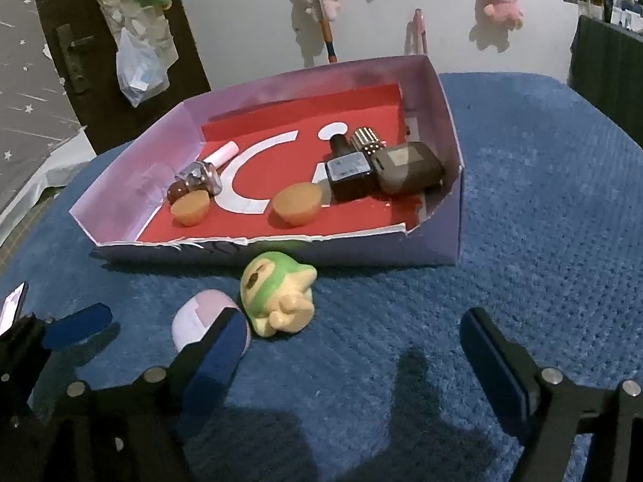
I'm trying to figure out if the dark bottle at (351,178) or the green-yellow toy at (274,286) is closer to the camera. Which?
Should be the green-yellow toy.
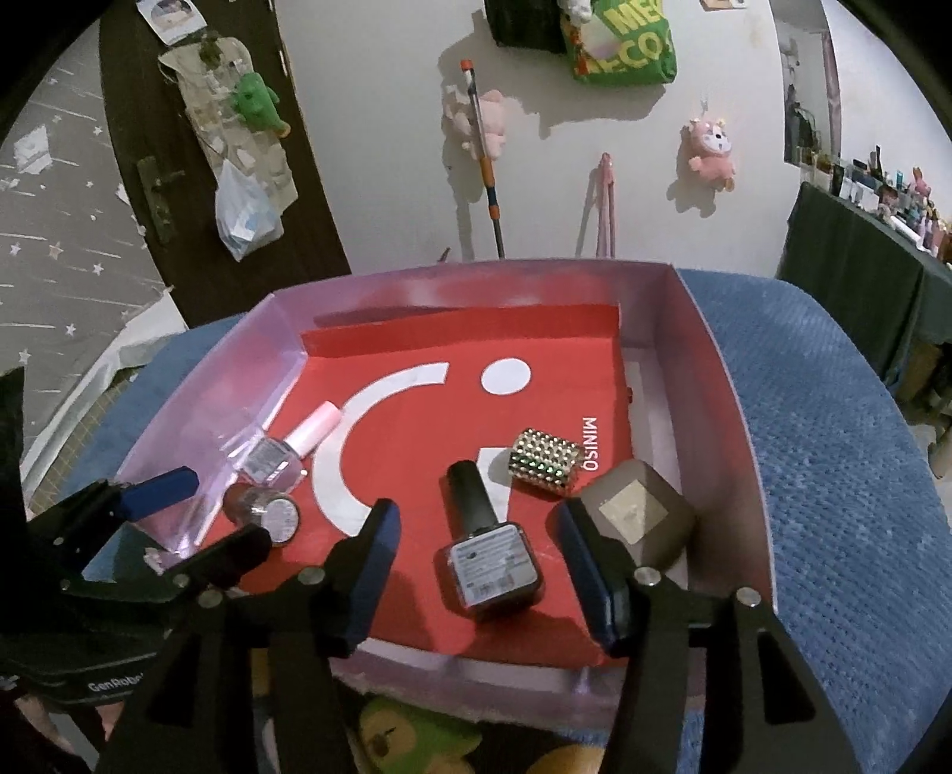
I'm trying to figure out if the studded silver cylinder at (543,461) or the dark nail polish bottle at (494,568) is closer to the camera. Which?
Should be the dark nail polish bottle.
